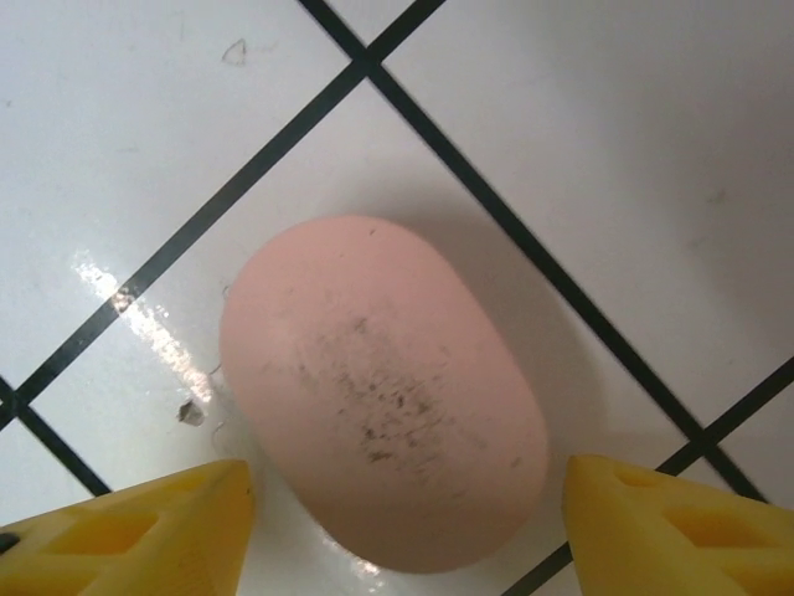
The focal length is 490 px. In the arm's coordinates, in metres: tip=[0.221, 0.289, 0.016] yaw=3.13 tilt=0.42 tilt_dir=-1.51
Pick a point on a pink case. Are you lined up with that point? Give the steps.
Pink case: pixel (386, 391)
Spot straight below the gripper: (407, 484)
Error right in the picture ≈ -0.002 m
Error up in the picture ≈ 0.022 m
Picture right, in the arm's axes = (cos(yaw), sin(yaw)) = (cos(3.13), sin(3.13)) = (-1.000, 0.012)
Picture up, in the arm's axes = (-sin(yaw), cos(yaw)) = (-0.012, -1.000)
Move = error right × picture right + error up × picture up = -0.002 × (-1.000, 0.012) + 0.022 × (-0.012, -1.000) = (0.002, -0.022) m
Goal = tip + move = (0.221, 0.289) + (0.002, -0.022) = (0.223, 0.267) m
Length of the move = √(0.002² + (-0.022)²) = 0.022 m
Lined up (within 0.02 m)? 0.022 ≥ 0.02, so no
